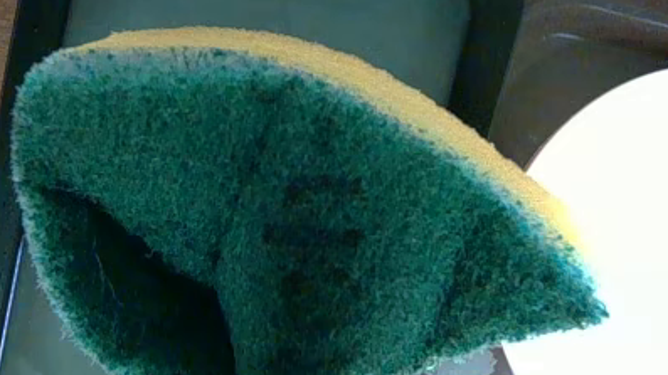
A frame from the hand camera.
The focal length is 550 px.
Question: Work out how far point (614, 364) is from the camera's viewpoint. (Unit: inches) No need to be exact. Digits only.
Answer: 11

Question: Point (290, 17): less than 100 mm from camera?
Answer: no

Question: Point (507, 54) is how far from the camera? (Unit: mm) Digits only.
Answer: 233

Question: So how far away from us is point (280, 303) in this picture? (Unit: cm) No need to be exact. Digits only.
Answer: 6

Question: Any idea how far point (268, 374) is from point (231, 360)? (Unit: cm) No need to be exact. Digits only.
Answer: 1

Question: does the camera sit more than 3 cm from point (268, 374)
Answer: yes

